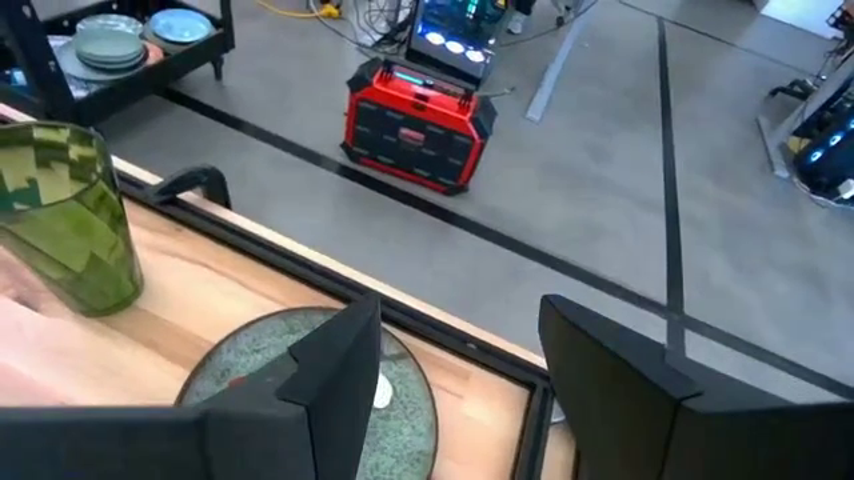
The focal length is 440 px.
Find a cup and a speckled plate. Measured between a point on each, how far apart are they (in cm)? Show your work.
Cup: at (63, 218), depth: about 29.0 cm
Speckled plate: at (402, 438), depth: about 37.3 cm
Difference across the image: about 29.1 cm
Depth difference = 37.3 - 29.0 = 8.3 cm
Straight-line distance = sqrt(difference across the image^2 + depth difference^2) = sqrt(29.1^2 + 8.3^2) = 30.3 cm
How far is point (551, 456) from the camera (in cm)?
40.4
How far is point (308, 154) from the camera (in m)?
1.801
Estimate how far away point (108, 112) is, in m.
1.475
